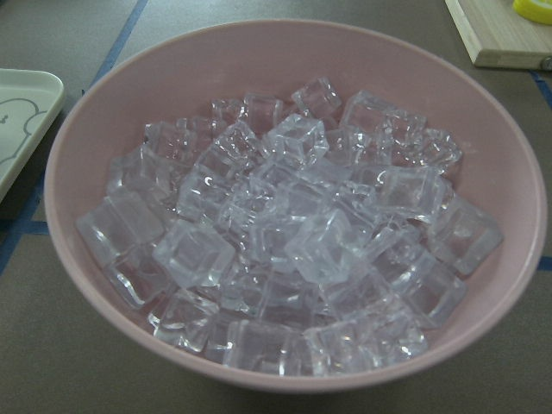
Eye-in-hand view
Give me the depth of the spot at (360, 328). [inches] about 5.8 inches
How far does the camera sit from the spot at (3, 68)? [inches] about 14.1 inches
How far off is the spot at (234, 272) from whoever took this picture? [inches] about 6.7 inches
